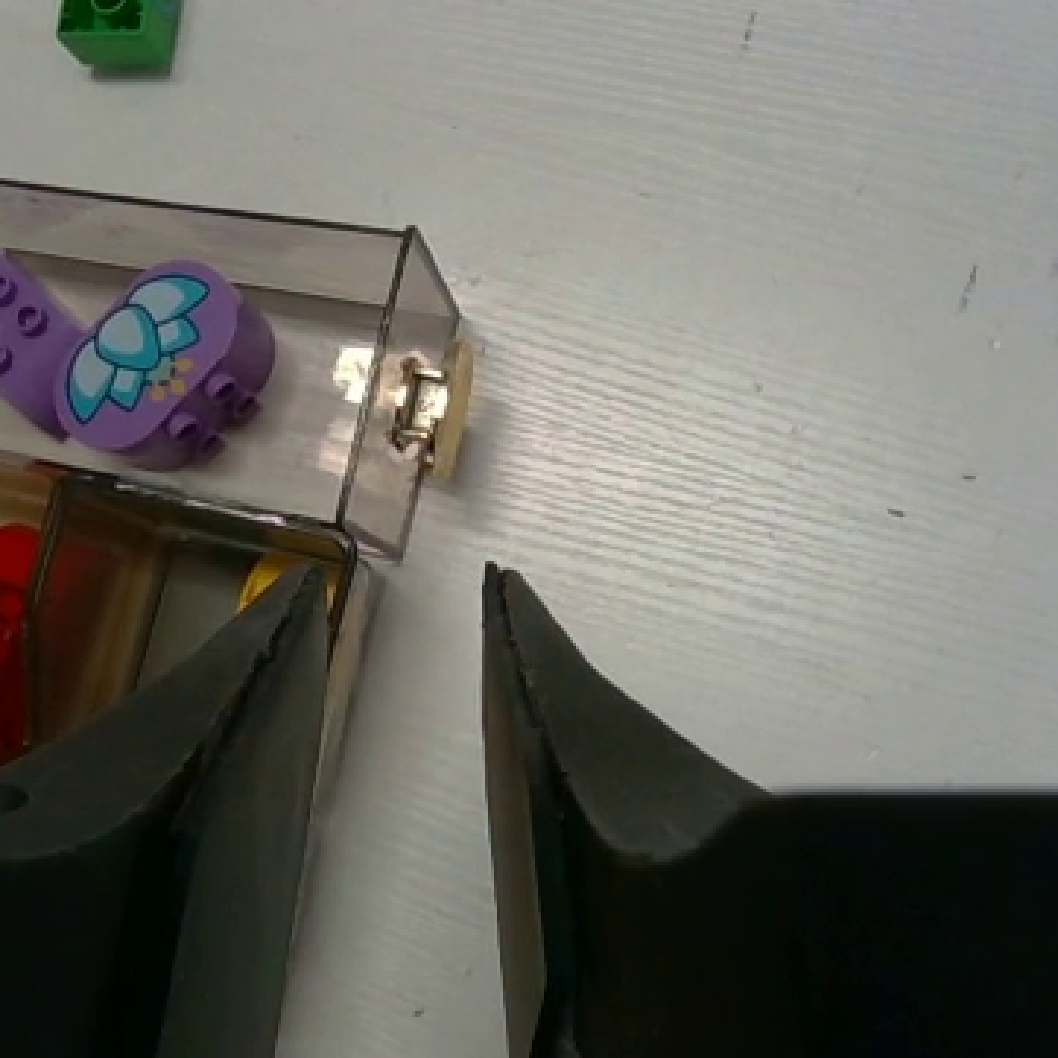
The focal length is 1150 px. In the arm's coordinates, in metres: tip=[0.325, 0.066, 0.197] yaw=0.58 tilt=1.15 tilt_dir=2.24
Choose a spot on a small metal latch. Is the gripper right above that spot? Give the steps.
Small metal latch: at (428, 425)
Spot straight below the gripper: (550, 692)
Gap right in the picture ≈ -0.029 m
Gap up in the picture ≈ 0.068 m
Picture right, in the arm's axes = (cos(yaw), sin(yaw)) = (cos(0.58), sin(0.58)) = (0.836, 0.548)
Picture up, in the arm's axes = (-sin(yaw), cos(yaw)) = (-0.548, 0.836)
Move = gap right × picture right + gap up × picture up = -0.029 × (0.836, 0.548) + 0.068 × (-0.548, 0.836) = (-0.062, 0.041) m
New position = tip + move = (0.325, 0.066) + (-0.062, 0.041) = (0.263, 0.107) m
Distance to move = √((-0.062)² + 0.041²) = 0.074 m
Lined up (within 0.02 m)? 0.074 ≥ 0.02, so no
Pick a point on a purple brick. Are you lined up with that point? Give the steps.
Purple brick: at (4, 322)
Spot straight below the gripper: (550, 692)
Gap right in the picture ≈ -0.168 m
Gap up in the picture ≈ 0.112 m
Picture right, in the arm's axes = (cos(yaw), sin(yaw)) = (cos(0.58), sin(0.58)) = (0.836, 0.548)
Picture up, in the arm's axes = (-sin(yaw), cos(yaw)) = (-0.548, 0.836)
Move = gap right × picture right + gap up × picture up = -0.168 × (0.836, 0.548) + 0.112 × (-0.548, 0.836) = (-0.202, 0.002) m
New position = tip + move = (0.325, 0.066) + (-0.202, 0.002) = (0.123, 0.068) m
Distance to move = √((-0.202)² + 0.002²) = 0.202 m
Lined up (within 0.02 m)? 0.202 ≥ 0.02, so no
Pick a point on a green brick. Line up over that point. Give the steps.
Green brick: at (121, 1)
Spot straight below the gripper: (550, 692)
Gap right in the picture ≈ -0.142 m
Gap up in the picture ≈ 0.229 m
Picture right, in the arm's axes = (cos(yaw), sin(yaw)) = (cos(0.58), sin(0.58)) = (0.836, 0.548)
Picture up, in the arm's axes = (-sin(yaw), cos(yaw)) = (-0.548, 0.836)
Move = gap right × picture right + gap up × picture up = -0.142 × (0.836, 0.548) + 0.229 × (-0.548, 0.836) = (-0.244, 0.114) m
New position = tip + move = (0.325, 0.066) + (-0.244, 0.114) = (0.081, 0.180) m
Distance to move = √((-0.244)² + 0.114²) = 0.269 m
Lined up to begin with (within 0.02 m)? 0.269 ≥ 0.02, so no
